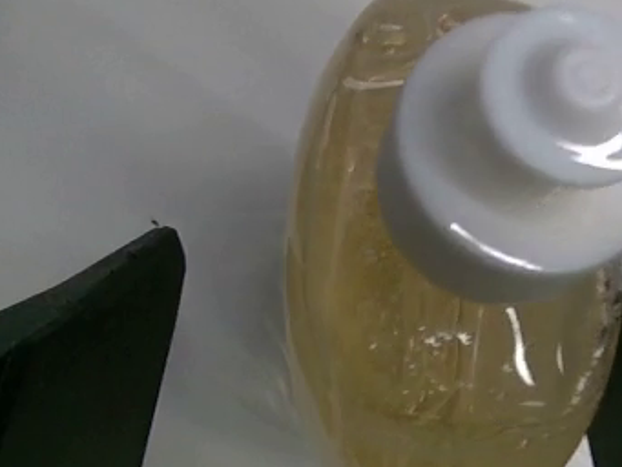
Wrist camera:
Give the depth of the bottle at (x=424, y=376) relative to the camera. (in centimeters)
9.3 centimeters

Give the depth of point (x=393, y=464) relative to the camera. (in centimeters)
10.0 centimeters

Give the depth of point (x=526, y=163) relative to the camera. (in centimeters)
6.7 centimeters

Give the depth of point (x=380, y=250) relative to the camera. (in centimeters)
9.3 centimeters

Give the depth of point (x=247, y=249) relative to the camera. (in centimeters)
24.8 centimeters

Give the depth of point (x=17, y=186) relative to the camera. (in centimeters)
25.1 centimeters

